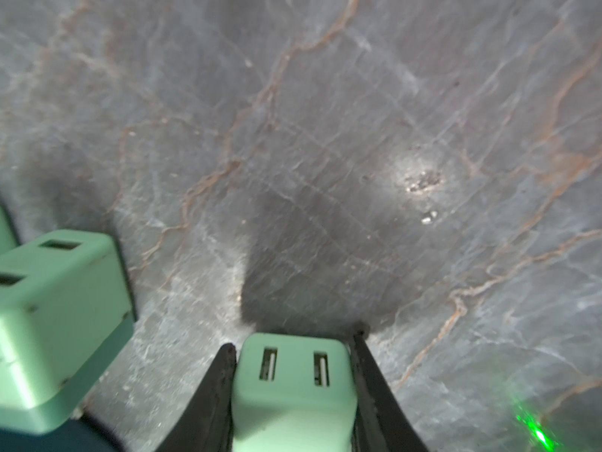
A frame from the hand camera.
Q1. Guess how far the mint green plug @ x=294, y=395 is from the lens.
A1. 76 millimeters

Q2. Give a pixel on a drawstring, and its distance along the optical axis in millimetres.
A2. I can't tell, because I don't see any drawstring.

